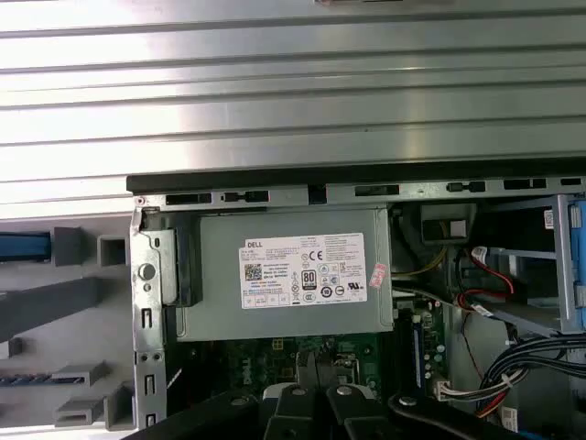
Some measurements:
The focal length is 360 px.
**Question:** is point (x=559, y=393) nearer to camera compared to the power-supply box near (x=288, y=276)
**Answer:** no

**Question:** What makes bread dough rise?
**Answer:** Yeast

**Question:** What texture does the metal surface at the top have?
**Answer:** Long parallel ridges

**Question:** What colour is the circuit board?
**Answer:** The circuit board is green.

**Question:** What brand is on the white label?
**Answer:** Dell

